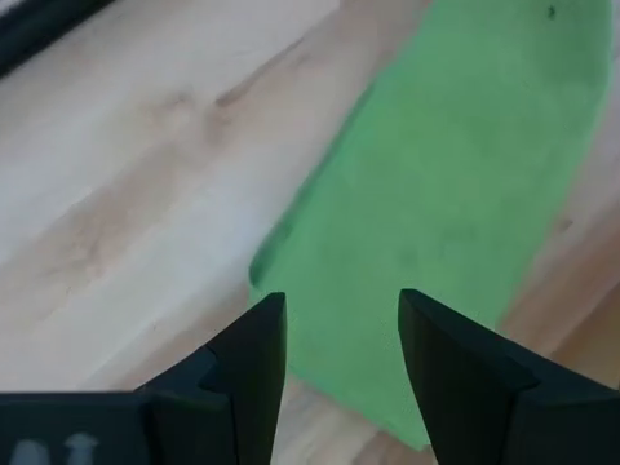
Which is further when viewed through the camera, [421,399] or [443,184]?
[443,184]

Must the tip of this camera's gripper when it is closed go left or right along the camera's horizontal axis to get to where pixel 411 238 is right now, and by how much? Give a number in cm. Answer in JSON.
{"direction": "right", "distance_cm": 5.8}

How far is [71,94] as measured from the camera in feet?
0.865

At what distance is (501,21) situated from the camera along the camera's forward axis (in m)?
0.292

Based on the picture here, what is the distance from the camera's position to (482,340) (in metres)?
0.076

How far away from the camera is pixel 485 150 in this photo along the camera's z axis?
0.937ft

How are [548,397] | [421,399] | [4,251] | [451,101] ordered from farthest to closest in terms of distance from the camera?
[451,101], [4,251], [421,399], [548,397]

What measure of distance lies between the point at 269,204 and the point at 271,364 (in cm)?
19.3

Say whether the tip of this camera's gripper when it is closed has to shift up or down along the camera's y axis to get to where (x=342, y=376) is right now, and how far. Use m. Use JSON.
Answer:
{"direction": "down", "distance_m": 0.069}

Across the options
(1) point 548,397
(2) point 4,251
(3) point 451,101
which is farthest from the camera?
(3) point 451,101

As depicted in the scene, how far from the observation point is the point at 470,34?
29.3cm

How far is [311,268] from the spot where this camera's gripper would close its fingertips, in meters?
0.155

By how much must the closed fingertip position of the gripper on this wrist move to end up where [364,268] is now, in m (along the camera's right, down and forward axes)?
(0.027, 0.002, 0.158)

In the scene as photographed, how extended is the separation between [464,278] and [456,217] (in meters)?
0.040

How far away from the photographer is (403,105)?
0.933 ft

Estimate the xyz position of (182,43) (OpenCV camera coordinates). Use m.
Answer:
(-0.084, -0.125, 0.275)

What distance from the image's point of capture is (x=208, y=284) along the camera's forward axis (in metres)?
0.257

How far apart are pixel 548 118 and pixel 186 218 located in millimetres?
255

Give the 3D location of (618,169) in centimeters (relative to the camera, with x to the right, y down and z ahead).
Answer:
(21.5, -4.4, 29.3)

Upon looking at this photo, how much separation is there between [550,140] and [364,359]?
198mm

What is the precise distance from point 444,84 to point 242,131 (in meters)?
0.142

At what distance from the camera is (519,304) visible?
27.4 centimetres

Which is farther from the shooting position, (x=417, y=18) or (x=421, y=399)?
(x=417, y=18)

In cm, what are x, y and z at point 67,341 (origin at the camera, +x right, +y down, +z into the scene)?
(-14.5, 6.5, 24.5)

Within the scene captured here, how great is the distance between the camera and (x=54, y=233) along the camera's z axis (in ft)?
0.828

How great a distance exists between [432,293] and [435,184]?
2.85 inches

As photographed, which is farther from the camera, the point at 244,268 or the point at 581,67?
the point at 581,67
